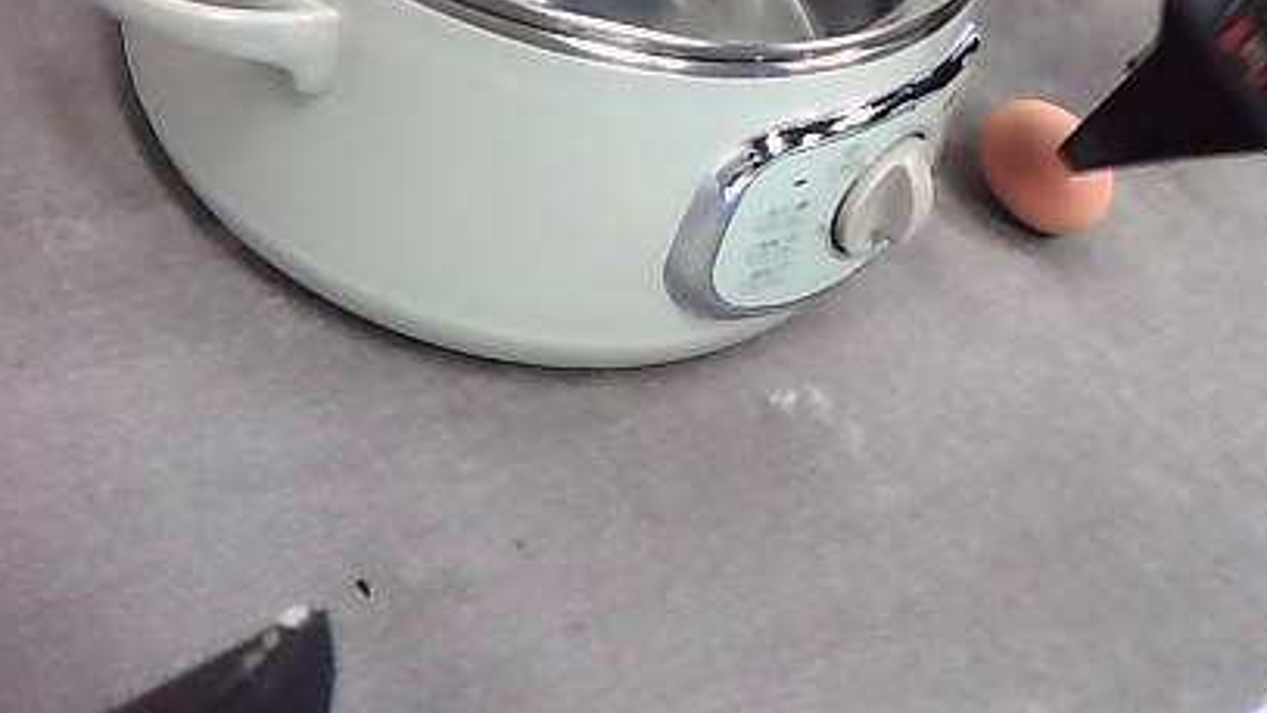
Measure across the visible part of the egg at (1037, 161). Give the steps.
True size: about 5.6 cm
Endpoints: (1002, 107), (1082, 230)
Apparent size = sqrt((1082 - 1002)^2 + (230 - 107)^2) = 147 px
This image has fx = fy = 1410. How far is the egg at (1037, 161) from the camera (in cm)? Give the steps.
Depth = focal length * true size / apparent size = 1410 * 5.6 / 147 = 53.7 cm
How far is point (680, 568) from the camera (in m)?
0.41
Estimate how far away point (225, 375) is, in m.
0.40
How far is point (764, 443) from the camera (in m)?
0.44
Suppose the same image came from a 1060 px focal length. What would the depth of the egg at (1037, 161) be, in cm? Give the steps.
Depth = focal length * true size / apparent size = 1060 * 5.6 / 147 = 40.4 cm
